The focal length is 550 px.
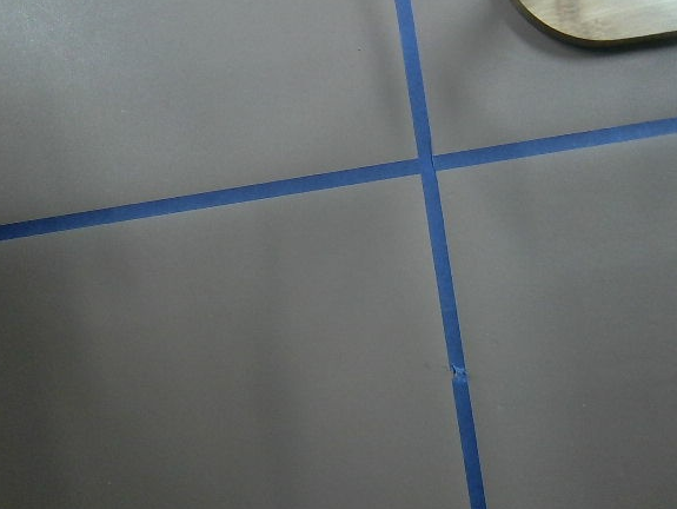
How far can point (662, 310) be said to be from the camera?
34.1 cm

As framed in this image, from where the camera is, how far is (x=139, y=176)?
14.21 inches

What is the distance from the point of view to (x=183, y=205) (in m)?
0.359

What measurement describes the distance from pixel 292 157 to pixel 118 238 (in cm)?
12.6

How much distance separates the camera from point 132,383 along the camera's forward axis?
362mm

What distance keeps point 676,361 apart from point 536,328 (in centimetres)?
9.0

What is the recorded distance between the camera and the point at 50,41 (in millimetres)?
364

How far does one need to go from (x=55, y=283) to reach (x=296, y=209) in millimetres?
167

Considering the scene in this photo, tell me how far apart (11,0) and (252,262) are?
9.31 inches

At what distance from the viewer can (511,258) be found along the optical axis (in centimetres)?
34.7

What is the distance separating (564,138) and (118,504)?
1.230 ft

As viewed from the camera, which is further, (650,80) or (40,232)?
(40,232)

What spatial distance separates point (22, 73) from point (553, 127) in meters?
0.347

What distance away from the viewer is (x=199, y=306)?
0.359 meters

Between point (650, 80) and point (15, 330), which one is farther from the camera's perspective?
point (15, 330)

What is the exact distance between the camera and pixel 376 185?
352 millimetres

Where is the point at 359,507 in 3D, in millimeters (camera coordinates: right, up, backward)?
(14, -164, -353)

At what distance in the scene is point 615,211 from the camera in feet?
1.124

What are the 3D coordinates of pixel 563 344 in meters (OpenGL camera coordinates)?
(0.143, -0.057, -0.345)

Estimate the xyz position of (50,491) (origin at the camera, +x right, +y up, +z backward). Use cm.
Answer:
(-19.2, -15.8, -36.5)
